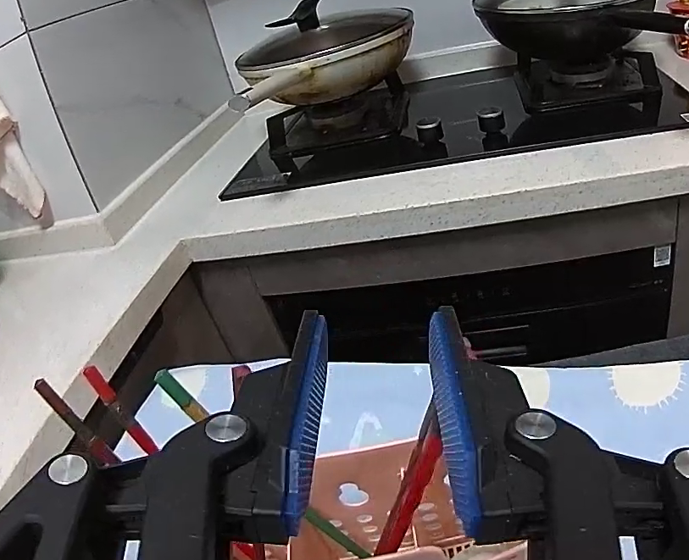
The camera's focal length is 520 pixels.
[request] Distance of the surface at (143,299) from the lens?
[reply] 64.1 cm
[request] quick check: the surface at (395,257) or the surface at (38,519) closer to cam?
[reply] The surface at (38,519)
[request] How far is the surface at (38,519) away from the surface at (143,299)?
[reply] 61.7 cm
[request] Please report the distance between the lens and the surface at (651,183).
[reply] 54.4 cm
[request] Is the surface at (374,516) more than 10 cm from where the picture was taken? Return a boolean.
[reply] True
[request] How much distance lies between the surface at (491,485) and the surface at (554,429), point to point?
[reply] 1.4 cm
